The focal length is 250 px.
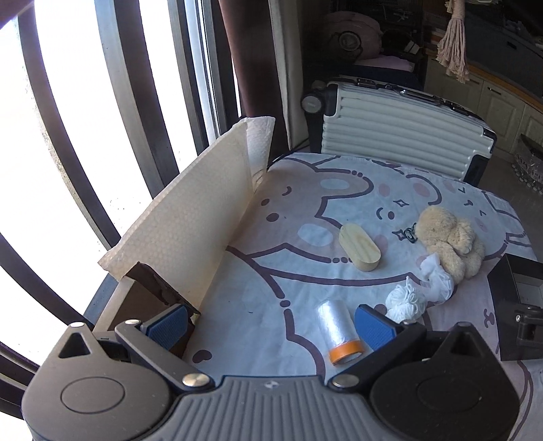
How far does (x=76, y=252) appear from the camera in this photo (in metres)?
0.286

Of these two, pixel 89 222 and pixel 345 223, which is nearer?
pixel 89 222

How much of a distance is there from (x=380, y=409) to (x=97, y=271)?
1.339ft

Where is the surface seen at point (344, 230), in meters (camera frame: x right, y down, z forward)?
(0.126, -0.031, 0.425)

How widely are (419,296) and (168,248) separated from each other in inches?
14.13

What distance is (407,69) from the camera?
55.8 centimetres

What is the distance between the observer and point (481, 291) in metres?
0.340

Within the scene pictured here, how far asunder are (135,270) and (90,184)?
5.06 inches

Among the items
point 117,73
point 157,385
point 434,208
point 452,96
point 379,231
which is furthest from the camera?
point 452,96

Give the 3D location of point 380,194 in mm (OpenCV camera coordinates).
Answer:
(242, -121, 517)

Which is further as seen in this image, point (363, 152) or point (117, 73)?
point (363, 152)

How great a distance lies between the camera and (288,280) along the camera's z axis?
397 mm

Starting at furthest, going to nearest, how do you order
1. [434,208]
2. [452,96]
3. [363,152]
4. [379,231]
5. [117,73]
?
[452,96] > [363,152] > [379,231] > [434,208] > [117,73]

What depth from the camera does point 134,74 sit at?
9.99 inches

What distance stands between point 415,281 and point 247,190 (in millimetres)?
372

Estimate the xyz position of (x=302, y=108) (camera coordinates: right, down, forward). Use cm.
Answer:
(7.8, -34.7, 55.7)

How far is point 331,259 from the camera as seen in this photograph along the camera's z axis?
16.34 inches

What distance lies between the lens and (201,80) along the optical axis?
1.556ft

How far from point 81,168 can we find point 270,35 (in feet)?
1.407

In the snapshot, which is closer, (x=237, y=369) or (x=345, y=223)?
(x=237, y=369)

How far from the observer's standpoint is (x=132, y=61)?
24.0 centimetres

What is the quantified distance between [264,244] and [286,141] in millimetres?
328

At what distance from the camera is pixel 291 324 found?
1.142 feet
